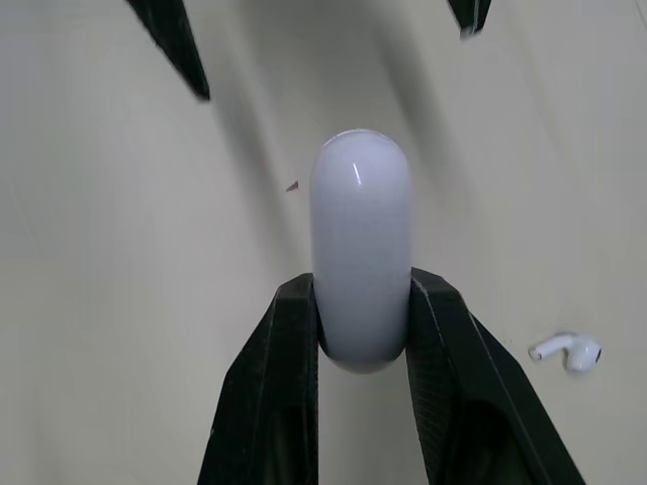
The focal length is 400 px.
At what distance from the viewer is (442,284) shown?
0.08m

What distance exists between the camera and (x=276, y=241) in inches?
7.01

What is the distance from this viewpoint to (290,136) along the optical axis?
0.608 ft

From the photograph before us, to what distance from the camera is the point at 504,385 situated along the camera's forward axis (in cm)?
6.2

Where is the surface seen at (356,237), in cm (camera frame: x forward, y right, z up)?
(7.5, 0.6, 0.1)

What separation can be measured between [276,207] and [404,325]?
112 millimetres

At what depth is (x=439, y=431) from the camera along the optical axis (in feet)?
0.22

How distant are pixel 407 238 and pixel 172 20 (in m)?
0.08

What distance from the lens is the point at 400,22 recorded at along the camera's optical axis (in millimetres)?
196

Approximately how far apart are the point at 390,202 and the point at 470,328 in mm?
27

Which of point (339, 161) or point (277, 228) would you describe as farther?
point (277, 228)

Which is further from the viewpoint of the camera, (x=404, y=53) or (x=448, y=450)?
(x=404, y=53)

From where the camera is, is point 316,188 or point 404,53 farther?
point 404,53

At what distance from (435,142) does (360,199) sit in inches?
5.27

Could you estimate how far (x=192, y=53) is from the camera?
3.90 inches

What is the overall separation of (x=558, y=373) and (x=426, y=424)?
14.6 cm

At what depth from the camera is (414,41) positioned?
19.6 centimetres

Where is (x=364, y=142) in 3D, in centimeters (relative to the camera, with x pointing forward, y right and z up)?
(7.7, 0.8, 2.0)

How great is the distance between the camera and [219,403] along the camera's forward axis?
2.40 inches

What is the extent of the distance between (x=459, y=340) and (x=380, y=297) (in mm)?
17

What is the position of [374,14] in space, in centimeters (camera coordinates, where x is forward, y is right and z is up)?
(19.4, 2.5, 11.6)
